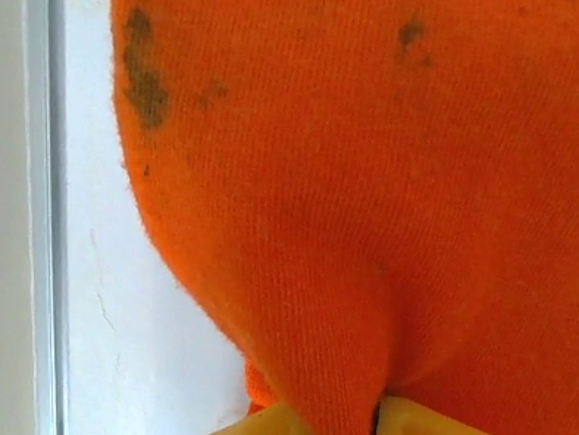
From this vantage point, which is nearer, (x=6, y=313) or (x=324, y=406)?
(x=324, y=406)

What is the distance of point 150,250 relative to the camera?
0.177 meters

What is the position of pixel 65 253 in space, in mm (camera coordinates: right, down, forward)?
(-75, 12, 202)

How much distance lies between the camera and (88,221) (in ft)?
0.630

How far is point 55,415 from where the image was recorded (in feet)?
0.717

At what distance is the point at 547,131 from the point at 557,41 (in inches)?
0.49

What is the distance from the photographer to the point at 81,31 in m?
0.182

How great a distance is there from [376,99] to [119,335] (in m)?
0.145

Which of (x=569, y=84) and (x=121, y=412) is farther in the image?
(x=121, y=412)

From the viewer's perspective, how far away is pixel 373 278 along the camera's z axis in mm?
77

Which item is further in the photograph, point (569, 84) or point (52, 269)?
point (52, 269)

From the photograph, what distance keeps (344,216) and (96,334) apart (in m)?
0.148

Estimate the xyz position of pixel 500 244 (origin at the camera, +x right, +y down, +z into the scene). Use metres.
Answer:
(0.032, 0.004, 0.085)

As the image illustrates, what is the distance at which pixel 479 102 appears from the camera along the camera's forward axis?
0.077m

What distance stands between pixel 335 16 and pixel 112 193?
12.9 centimetres

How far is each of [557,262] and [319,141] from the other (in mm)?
43

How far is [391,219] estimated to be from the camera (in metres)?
0.077

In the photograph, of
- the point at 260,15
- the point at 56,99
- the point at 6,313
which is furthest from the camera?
the point at 6,313

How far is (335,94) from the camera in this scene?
0.073 meters

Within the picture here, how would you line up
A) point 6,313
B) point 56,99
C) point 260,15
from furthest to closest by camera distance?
point 6,313 > point 56,99 > point 260,15

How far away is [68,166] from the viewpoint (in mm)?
195

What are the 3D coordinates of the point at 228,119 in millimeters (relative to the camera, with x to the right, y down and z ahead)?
(-7, -12, 72)
